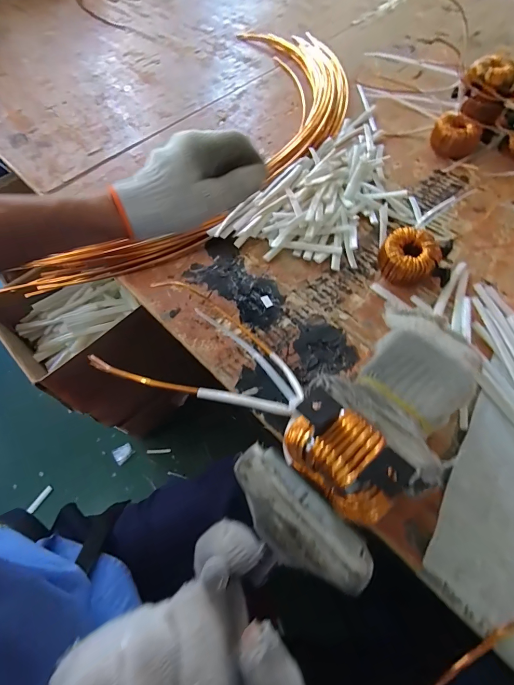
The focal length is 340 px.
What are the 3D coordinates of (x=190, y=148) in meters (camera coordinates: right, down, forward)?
(-0.060, -0.174, 0.302)

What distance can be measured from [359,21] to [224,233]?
79.6 centimetres

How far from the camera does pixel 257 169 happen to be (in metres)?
0.321

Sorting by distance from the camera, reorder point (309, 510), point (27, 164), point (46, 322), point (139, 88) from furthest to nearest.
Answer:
1. point (46, 322)
2. point (139, 88)
3. point (27, 164)
4. point (309, 510)

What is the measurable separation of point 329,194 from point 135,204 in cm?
31.4

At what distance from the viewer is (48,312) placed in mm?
868

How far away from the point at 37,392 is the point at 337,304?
49.33 inches

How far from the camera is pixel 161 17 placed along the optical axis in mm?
938

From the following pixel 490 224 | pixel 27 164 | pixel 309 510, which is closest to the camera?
pixel 309 510

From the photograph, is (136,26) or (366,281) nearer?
(366,281)

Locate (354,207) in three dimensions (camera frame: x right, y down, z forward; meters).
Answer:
(0.146, -0.201, 0.501)

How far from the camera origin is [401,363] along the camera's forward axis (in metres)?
0.278

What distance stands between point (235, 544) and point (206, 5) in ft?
4.340

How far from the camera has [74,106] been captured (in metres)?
0.727

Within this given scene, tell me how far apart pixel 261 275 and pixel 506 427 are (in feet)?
1.106

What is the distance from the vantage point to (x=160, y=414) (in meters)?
1.185

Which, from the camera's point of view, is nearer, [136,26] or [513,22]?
[513,22]

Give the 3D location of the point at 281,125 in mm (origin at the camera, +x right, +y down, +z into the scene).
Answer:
(47, -422, 653)

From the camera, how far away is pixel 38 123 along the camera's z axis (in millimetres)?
702

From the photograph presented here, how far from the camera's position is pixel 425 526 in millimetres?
315

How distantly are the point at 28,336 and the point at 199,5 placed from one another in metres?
1.035

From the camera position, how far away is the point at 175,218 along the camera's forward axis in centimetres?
30.8

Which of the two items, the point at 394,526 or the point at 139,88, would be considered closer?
the point at 394,526
